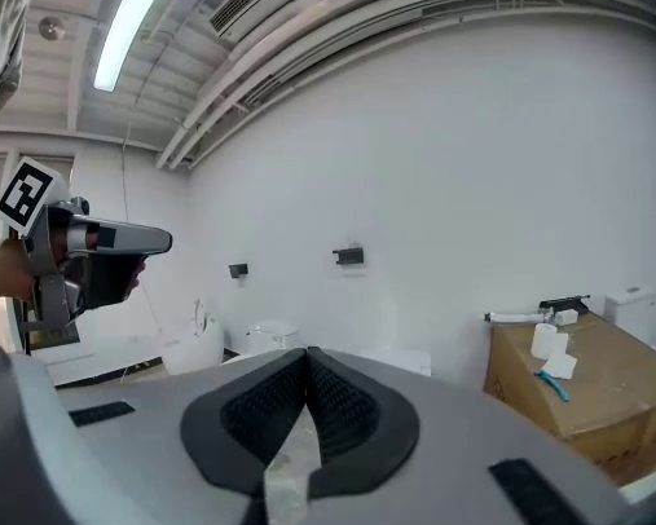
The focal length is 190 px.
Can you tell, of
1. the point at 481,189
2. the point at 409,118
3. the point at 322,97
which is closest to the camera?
the point at 481,189

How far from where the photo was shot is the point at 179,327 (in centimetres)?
206.2

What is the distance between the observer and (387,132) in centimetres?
107.3

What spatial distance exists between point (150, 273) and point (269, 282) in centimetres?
163.7

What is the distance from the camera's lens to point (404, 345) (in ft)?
3.778

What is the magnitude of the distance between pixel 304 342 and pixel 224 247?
130.9cm

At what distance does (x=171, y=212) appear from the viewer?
2089 mm

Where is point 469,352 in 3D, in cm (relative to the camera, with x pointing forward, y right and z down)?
(97.0, 82.4, 52.3)

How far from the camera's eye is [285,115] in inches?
55.91

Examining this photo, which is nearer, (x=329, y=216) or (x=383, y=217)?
(x=383, y=217)

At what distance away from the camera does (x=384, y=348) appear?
1.214 m

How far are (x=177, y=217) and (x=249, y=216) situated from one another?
1.378m

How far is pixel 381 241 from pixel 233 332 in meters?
1.857

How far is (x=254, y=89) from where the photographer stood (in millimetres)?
1316

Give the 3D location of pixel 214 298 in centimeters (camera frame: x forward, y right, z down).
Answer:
(214.5, -138.3, 45.1)

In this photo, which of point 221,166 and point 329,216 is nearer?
point 329,216

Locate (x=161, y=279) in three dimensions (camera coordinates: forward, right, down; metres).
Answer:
(1.936, -2.061, 0.242)

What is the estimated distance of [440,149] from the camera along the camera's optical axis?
948mm

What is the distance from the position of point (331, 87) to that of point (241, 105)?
0.871 meters

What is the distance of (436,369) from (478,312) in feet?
1.390

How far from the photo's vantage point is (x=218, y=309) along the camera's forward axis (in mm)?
2123

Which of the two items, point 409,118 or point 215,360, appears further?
point 215,360

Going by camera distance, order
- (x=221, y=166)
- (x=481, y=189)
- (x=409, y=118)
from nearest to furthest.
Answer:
1. (x=481, y=189)
2. (x=409, y=118)
3. (x=221, y=166)
